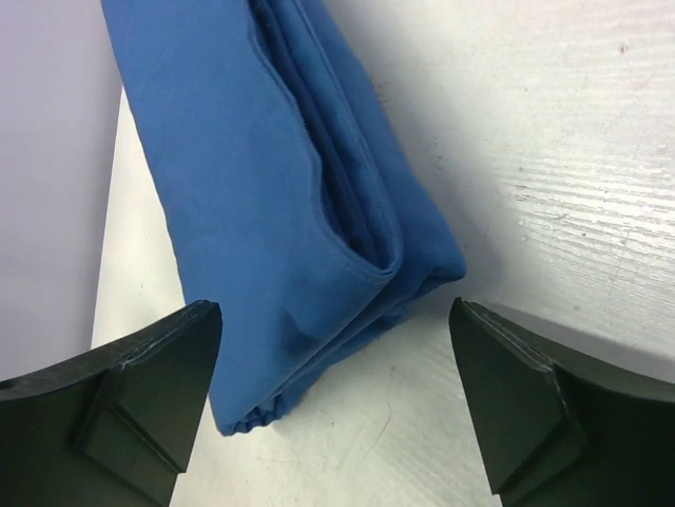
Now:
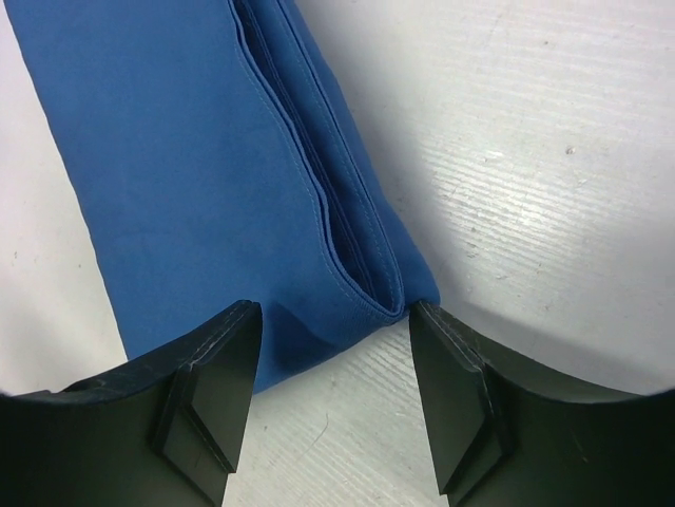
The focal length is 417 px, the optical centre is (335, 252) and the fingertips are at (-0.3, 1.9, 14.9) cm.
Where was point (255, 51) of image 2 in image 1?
[272, 46]
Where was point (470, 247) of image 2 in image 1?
[519, 190]
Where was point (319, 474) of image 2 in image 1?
[386, 473]
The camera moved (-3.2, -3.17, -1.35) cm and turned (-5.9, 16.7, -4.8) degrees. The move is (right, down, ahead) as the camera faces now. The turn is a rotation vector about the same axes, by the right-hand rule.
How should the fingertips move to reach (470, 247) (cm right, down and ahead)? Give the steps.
Match in image 1: (519, 190)
Lens distortion: small
With the camera's turn undone = (519, 190) rotated by (5.9, -16.7, 4.8) degrees = (395, 162)
Parallax in y = 162 - 247 = -85 px
Pixels from centre = 162 - 252 = -90 px
Depth = (focal length * move down - pixels from centre * move ahead) / parallax = (417 * (-3.17) - (-90) * (-1.35)) / (-85) = (-1321.89 - 121.5) / (-85) = -1443.39 / (-85) = 17.0 cm
Right of the camera = (x - centre x) * depth / focal length = (470 - 335) * 17.0 / 417 = 5.5 cm
Down from the camera = (y - centre y) * depth / focal length = (247 - 252) * 17.0 / 417 = -0.2 cm
Offset = (right, down, depth) - fingertips = (5.5, -0.2, 17.0) - (-0.3, 1.9, 14.9) = (5.8, -2.1, 2.1) cm
Between the fingers? no
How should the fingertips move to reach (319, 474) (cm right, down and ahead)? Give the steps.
Match in image 1: (386, 473)
Lens distortion: small
With the camera's turn undone = (386, 473) rotated by (5.9, -16.7, 4.8) degrees = (248, 421)
Parallax in x = 248 - 319 = -71 px
Pixels from centre = 248 - 335 = -87 px
Depth = (focal length * move right - pixels from centre * move ahead) / parallax = (417 * (-3.2) - (-87) * (-1.35)) / (-71) = (-1334.4 - 117.45) / (-71) = -1451.85 / (-71) = 20.4 cm
Right of the camera = (x - centre x) * depth / focal length = (319 - 335) * 20.4 / 417 = -0.8 cm
Down from the camera = (y - centre y) * depth / focal length = (474 - 252) * 20.4 / 417 = 10.9 cm
Offset = (right, down, depth) - fingertips = (-0.8, 10.9, 20.4) - (-0.3, 1.9, 14.9) = (-0.5, 9.0, 5.5) cm
Between the fingers? no
